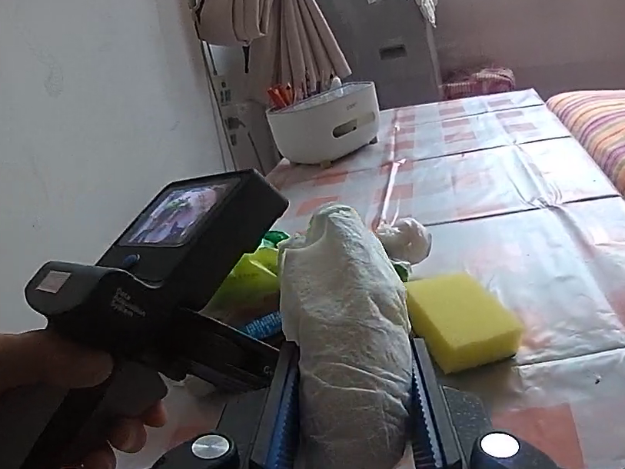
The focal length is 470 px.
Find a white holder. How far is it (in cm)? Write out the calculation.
Position in the image: (323, 124)
Edge pixels: (277, 145), (378, 107)
Apparent span = sqrt((378 - 277)^2 + (145 - 107)^2) = 108 px
Physical span: about 20.3 cm
Depth = focal length * physical span / apparent span = 470 * 20.3 / 108 = 88.3 cm
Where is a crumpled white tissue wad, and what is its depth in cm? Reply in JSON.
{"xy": [347, 345], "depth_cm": 10.8}
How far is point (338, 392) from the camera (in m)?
0.10
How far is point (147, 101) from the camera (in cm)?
84.1
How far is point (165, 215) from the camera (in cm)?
22.7
